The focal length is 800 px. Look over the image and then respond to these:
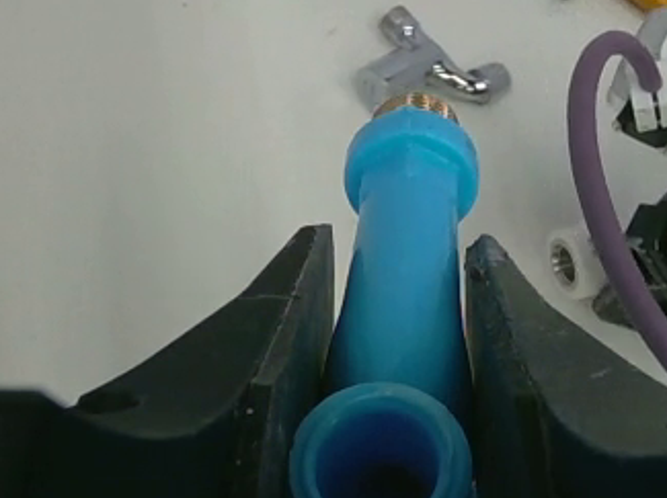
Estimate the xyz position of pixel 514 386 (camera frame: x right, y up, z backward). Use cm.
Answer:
(1.8, -1.4, -8.1)

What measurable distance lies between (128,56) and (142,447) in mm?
431

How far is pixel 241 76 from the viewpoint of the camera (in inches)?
17.86

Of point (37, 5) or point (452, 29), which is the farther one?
point (452, 29)

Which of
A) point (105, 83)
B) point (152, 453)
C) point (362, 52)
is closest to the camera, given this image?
point (152, 453)

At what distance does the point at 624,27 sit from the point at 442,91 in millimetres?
148

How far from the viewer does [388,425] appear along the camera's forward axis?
3.90 inches

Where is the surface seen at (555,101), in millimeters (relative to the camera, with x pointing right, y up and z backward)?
(137, 91, -481)

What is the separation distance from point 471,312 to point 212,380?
44 millimetres

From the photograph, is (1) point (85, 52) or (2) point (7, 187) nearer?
(2) point (7, 187)

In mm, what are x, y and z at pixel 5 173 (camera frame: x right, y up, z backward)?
(-165, 39, -414)

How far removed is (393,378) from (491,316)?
0.054 ft

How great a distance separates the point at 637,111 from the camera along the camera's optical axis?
286 millimetres

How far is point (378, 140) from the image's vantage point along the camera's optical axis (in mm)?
154

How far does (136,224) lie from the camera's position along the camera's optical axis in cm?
41.6

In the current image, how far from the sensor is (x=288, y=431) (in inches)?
3.55

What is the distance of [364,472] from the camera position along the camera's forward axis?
103 mm

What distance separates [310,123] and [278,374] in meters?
0.373

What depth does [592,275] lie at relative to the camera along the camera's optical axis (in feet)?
1.361

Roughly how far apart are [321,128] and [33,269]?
0.542 ft

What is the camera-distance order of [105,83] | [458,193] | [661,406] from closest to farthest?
[661,406] < [458,193] < [105,83]

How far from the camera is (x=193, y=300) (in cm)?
40.7

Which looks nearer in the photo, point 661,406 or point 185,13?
point 661,406
